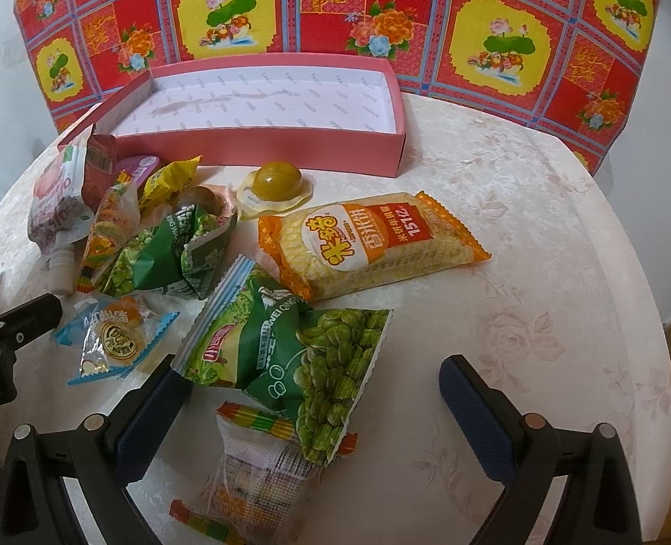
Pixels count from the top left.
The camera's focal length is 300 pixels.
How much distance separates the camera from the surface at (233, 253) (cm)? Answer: 14.1
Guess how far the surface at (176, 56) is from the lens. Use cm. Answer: 25.0
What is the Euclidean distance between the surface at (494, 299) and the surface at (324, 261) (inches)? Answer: 3.4
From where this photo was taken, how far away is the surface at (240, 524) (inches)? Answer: 2.5
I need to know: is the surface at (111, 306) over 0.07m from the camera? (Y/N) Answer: Y
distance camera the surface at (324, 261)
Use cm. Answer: 11.7
